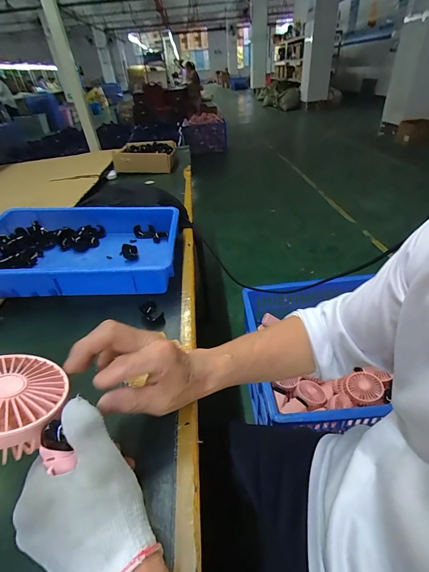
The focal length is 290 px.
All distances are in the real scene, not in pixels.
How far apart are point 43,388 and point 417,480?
1.137 feet

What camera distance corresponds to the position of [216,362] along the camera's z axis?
0.322 m

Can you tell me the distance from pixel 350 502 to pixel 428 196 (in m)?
2.304

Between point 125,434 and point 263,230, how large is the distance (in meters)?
2.008

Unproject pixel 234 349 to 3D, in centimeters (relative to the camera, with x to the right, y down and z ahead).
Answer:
(2.4, 7.7, 35.3)

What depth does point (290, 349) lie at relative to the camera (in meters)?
0.370

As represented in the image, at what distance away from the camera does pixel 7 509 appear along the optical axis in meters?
0.259

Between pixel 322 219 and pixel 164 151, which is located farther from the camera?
pixel 322 219

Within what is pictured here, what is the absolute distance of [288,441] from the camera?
0.498 metres

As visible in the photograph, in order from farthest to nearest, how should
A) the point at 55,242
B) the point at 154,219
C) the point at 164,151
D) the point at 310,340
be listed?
the point at 164,151, the point at 154,219, the point at 55,242, the point at 310,340

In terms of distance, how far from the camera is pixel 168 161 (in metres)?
0.996

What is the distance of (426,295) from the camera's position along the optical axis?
9.77 inches

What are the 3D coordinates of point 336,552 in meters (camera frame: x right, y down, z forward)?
(0.129, 0.283, 0.307)

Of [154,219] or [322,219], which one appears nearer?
[154,219]

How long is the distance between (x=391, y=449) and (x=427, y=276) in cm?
21.1

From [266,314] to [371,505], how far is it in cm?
70.2

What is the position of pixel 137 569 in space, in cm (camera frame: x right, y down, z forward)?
(-4.7, 17.2, 17.6)

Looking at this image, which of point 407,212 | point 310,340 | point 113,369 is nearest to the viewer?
point 113,369

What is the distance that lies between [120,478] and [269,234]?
209.4 centimetres

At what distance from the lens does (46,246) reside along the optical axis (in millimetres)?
561

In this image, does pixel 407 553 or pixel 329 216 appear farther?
pixel 329 216

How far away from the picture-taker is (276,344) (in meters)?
0.366

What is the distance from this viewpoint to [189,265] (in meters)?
0.559
